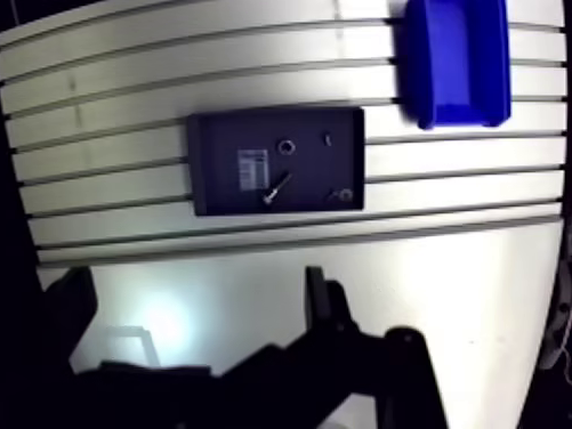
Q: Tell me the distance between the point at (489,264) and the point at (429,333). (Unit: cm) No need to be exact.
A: 14 centimeters
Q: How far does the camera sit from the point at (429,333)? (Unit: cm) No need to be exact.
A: 62 centimeters
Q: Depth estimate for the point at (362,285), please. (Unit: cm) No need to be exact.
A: 59 centimeters
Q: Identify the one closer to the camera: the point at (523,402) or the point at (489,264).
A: The point at (489,264)
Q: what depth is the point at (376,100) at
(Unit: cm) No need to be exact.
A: 53 centimeters
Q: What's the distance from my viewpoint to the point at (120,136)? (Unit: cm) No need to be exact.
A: 53 centimeters
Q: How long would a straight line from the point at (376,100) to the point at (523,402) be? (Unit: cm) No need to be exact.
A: 61 centimeters
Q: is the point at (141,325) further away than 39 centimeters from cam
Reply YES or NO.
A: YES
